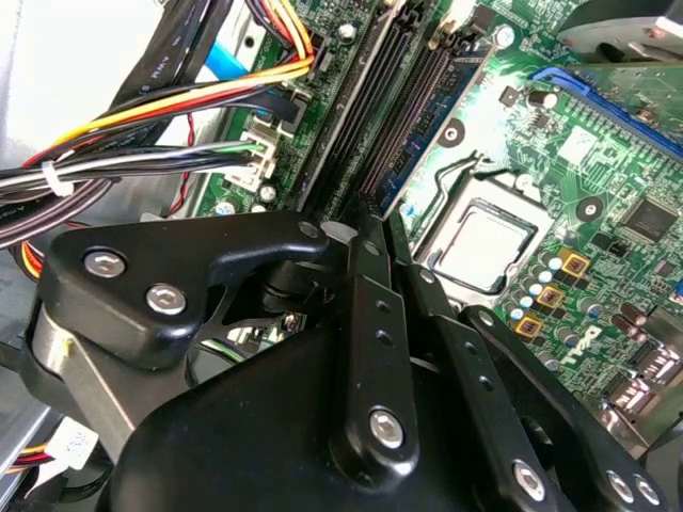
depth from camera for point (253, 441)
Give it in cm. about 6.2 cm
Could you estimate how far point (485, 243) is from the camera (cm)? about 18.6 cm
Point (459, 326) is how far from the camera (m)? about 0.106 m
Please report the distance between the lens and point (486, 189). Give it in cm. about 17.6 cm
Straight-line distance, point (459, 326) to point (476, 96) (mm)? about 102 mm
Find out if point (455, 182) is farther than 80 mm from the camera yes
